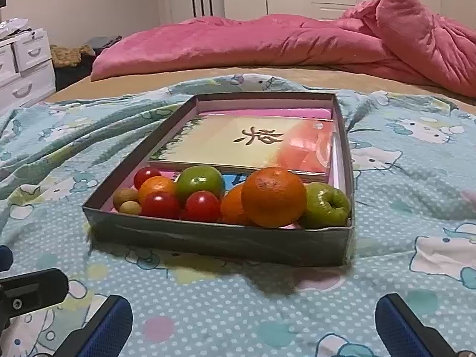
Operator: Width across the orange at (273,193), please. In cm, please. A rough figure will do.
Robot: roughly 4 centimeters
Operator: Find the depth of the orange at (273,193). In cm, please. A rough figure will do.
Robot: Depth: 18 centimeters.
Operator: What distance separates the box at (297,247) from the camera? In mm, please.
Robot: It's roughly 199 millimeters from the lens.
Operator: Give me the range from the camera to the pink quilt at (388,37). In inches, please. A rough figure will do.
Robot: Roughly 24 inches from the viewpoint.
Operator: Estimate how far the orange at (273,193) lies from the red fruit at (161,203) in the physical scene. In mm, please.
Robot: About 92 millimeters, straight-line.
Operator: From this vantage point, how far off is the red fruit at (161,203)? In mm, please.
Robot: 219 millimeters from the camera.
